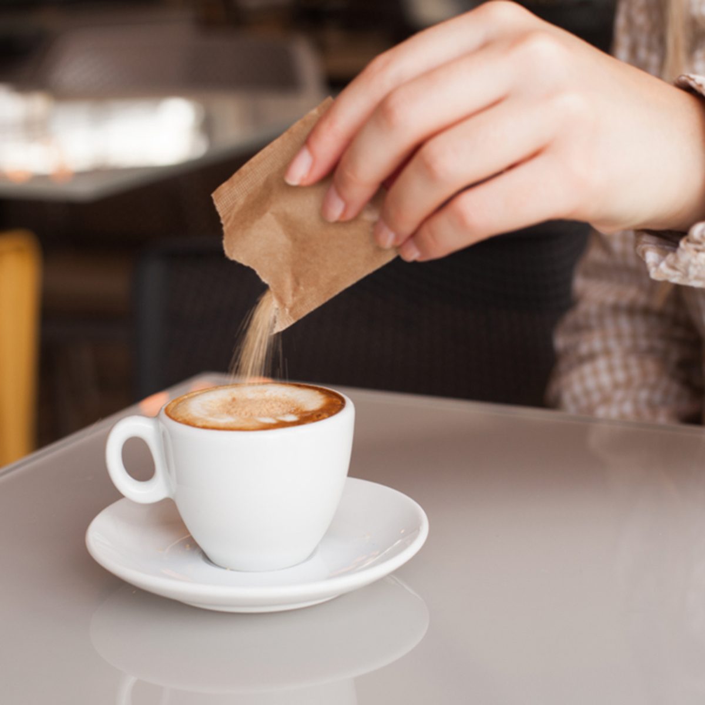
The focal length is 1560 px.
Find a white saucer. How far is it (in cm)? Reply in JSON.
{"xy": [311, 581], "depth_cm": 51.6}
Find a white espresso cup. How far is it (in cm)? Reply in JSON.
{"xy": [243, 482], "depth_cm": 52.7}
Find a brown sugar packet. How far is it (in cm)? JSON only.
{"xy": [295, 229], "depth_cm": 58.8}
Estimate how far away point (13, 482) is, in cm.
64.4
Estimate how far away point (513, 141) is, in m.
0.548
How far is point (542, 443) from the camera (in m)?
0.695
